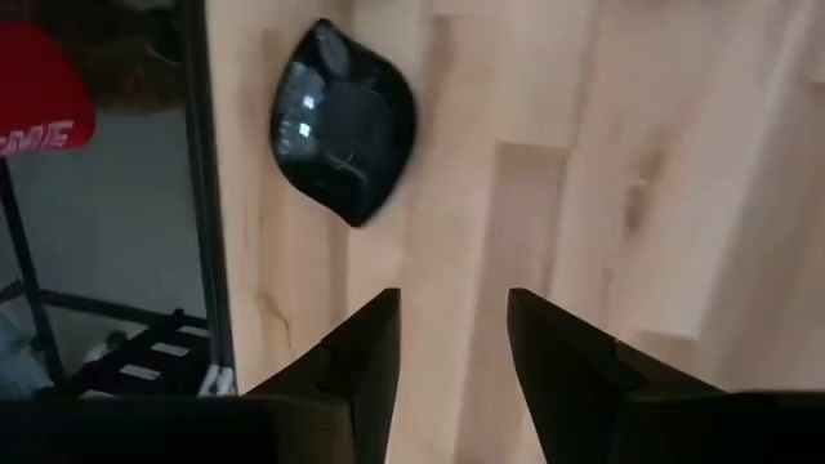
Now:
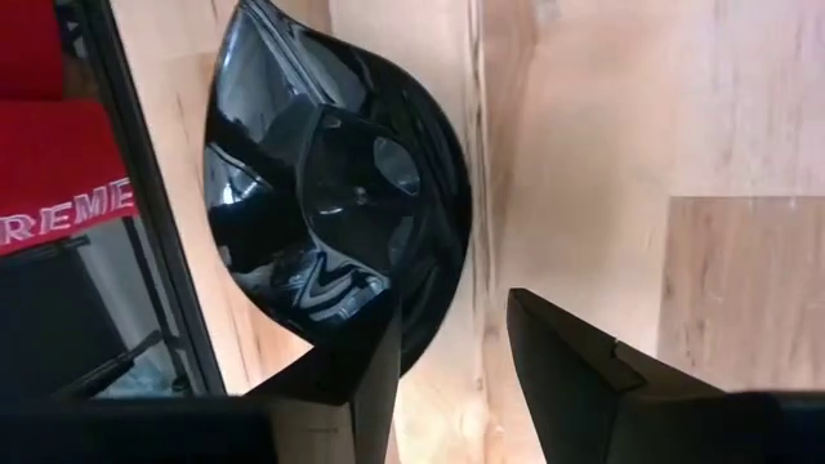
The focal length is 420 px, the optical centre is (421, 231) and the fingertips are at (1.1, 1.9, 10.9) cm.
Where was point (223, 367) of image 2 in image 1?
[227, 241]
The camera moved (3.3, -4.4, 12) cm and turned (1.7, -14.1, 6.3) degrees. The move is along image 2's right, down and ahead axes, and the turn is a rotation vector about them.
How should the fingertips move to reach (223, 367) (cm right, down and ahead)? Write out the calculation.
Same point in image 1: (227, 241)
Lens distortion: small
Corrected for the turn = (227, 241) rotated by (-1.7, 14.1, -6.3) degrees = (344, 267)
Disparity in x = 344 - 223 = 121 px
Pixels from centre = 344 - 421 = -77 px
Depth = (focal length * move right - pixels from centre * move ahead) / disparity = (420 * 3.3 - (-77) * 12) / 121 = (1386 - (-924)) / 121 = 2310 / 121 = 19.1 cm
Right of the camera = (x - centre x) * depth / focal length = (223 - 421) * 19.1 / 420 = -9.0 cm
Down from the camera = (y - centre y) * depth / focal length = (367 - 231) * 19.1 / 420 = 6.2 cm
From the fingertips = (right, down, depth) - fingertips = (-9.0, 6.2, 19.1) - (1.1, 1.9, 10.9) = (-10.1, 4.3, 8.2) cm
Would closing now pinch that exact spot? no
